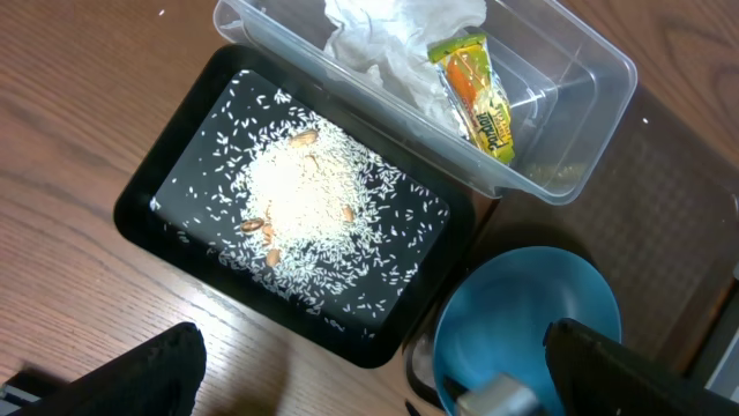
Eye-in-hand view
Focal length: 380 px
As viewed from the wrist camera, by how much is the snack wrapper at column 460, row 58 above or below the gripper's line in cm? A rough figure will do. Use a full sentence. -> In the eye-in-hand camera, the up/down gap between the gripper's aim and the snack wrapper is 5cm up.
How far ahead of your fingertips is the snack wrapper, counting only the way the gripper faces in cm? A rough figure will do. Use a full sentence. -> The fingertips would come level with the snack wrapper after a forward move of 28cm.
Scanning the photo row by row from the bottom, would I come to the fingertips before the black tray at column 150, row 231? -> Yes.
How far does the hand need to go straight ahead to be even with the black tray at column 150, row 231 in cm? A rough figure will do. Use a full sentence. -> Along where the gripper points, the separation between its tips and the black tray is 22cm.
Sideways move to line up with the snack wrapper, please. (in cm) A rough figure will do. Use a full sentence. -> The arm's lateral step to align the jaws with the snack wrapper is 8cm right.
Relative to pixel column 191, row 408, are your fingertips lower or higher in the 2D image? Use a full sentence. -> In the 2D image, the fingertips appear higher than pixel column 191, row 408.
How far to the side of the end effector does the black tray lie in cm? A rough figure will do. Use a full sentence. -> The lateral move that lines the hand up with the black tray is 20cm left.
